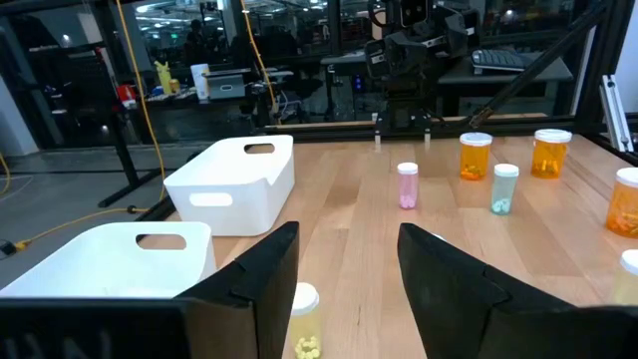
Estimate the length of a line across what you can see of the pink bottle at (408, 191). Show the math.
Physical size ≈ 6.6 cm
Opposite edges: (407, 162), (409, 208)
Size in the image = √((409 − 407)² + (208 − 162)²) = 46 px
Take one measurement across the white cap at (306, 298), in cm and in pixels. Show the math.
Physical size ≈ 2.2 cm
Opposite edges: (303, 314), (309, 284)
Size in the image = √((309 − 303)² + (314 − 284)²) = 31 px
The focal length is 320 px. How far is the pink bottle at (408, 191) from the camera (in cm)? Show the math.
Depth = focal length × physical size / size in the image = 320 × 6.6 / 46 = 45.9 cm
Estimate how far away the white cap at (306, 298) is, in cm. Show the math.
Depth = focal length × physical size / size in the image = 320 × 2.2 / 31 = 22.7 cm
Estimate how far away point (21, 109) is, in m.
3.51
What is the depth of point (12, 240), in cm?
210.5
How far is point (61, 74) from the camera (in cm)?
215.9
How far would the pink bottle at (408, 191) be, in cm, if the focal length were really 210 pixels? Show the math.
Depth = focal length × physical size / size in the image = 210 × 6.6 / 46 = 30.1 cm
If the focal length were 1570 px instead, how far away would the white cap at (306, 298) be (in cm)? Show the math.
Depth = focal length × physical size / size in the image = 1570 × 2.2 / 31 = 111.4 cm
